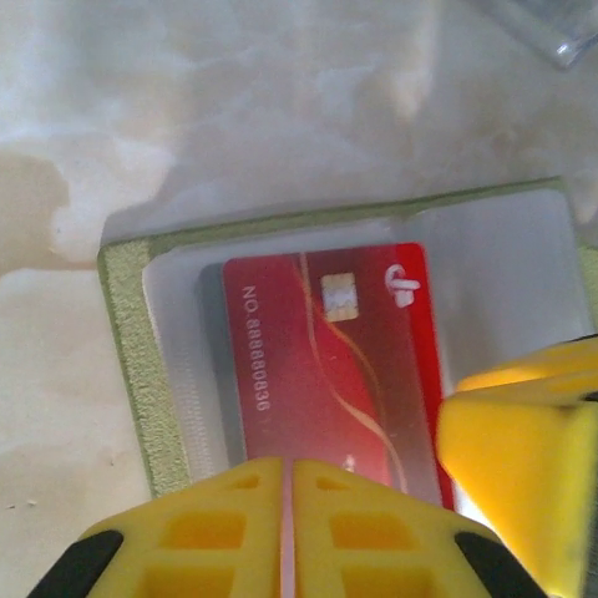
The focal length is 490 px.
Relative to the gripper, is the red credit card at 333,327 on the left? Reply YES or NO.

NO

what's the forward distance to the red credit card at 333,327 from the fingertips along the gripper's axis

30mm

